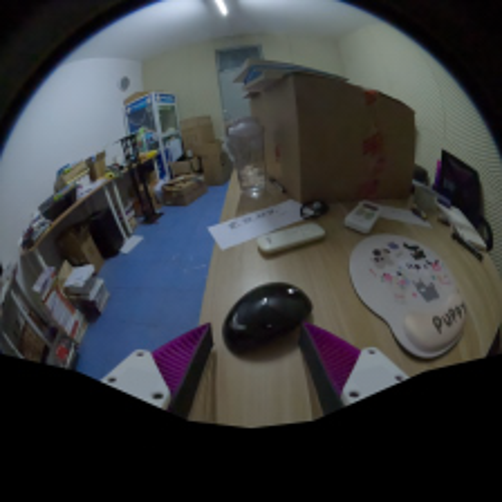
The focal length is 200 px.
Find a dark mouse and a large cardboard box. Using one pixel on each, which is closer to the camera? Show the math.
Dark mouse: pixel (270, 310), depth ≈ 19.3 cm
Large cardboard box: pixel (330, 140), depth ≈ 34.8 cm
Depths: 19.3 < 34.8
Answer: dark mouse
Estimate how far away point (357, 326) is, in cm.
19.1
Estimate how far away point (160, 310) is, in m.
1.15
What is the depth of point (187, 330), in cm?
102.4
